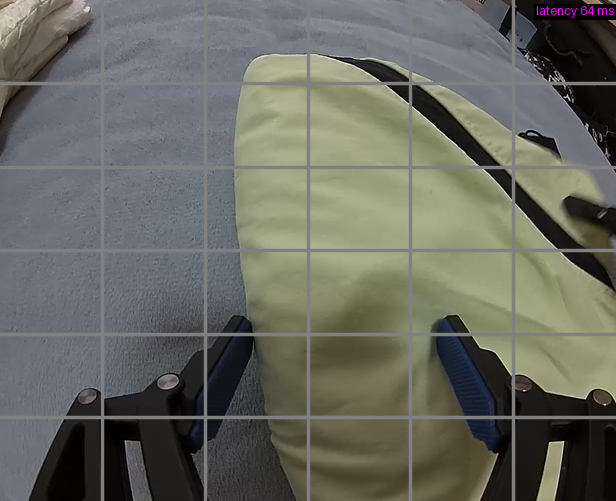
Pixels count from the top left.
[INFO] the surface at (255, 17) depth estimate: 258mm
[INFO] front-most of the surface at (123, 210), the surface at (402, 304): The surface at (402, 304)
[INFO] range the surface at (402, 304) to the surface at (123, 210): 141mm
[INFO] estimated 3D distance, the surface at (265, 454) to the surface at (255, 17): 368mm
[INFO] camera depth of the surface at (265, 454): 109mm
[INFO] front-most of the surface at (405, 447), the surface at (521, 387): The surface at (521, 387)
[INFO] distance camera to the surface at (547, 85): 364mm
